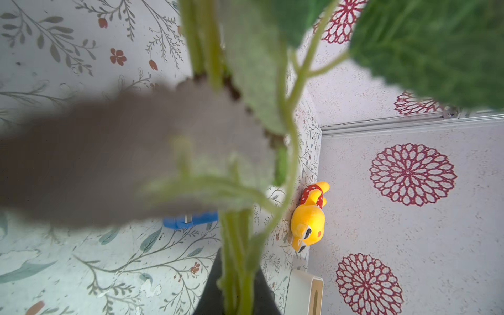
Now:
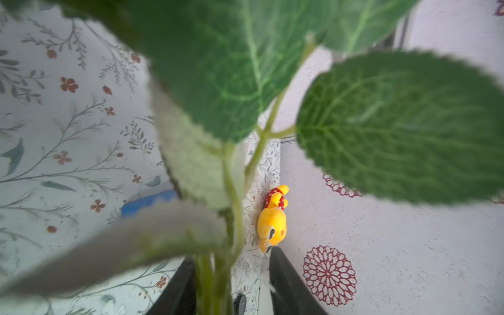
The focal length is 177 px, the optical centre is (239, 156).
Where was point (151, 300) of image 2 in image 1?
[185, 284]
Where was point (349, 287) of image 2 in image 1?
[392, 305]
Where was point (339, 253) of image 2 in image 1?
[382, 266]
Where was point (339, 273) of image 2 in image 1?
[381, 288]
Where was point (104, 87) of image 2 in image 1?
[150, 62]
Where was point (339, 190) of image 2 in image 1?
[390, 195]
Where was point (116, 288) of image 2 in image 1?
[154, 268]
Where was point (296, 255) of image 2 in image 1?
[330, 258]
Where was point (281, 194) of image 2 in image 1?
[320, 192]
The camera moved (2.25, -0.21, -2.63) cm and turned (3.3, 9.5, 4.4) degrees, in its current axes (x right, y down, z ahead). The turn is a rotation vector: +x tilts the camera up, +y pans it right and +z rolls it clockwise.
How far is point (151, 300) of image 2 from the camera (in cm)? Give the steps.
Same point in image 1: (185, 284)
Lens distortion: small, but non-square pixels can throw off triangulation
Depth by eye ≈ 24.6 cm
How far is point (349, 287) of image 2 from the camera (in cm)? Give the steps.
Same point in image 1: (392, 305)
Lens distortion: small, but non-square pixels can throw off triangulation
Depth by eye ≈ 57.4 cm
